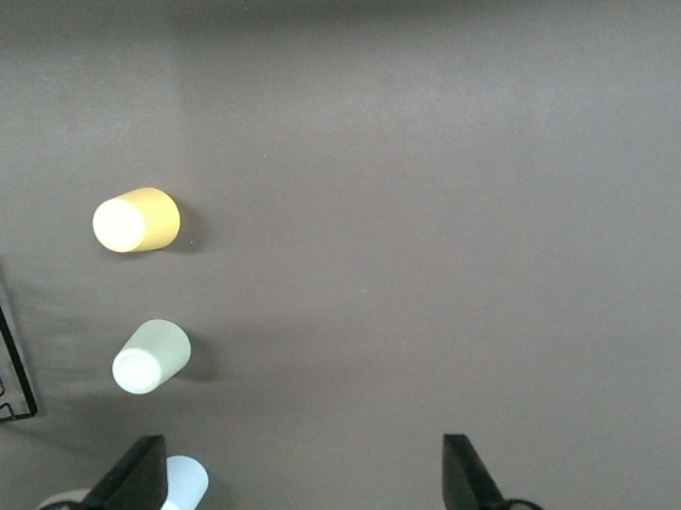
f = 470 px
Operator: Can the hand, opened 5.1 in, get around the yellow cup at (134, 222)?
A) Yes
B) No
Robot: A)
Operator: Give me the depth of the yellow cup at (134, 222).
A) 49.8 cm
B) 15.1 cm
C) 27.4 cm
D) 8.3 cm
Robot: A)
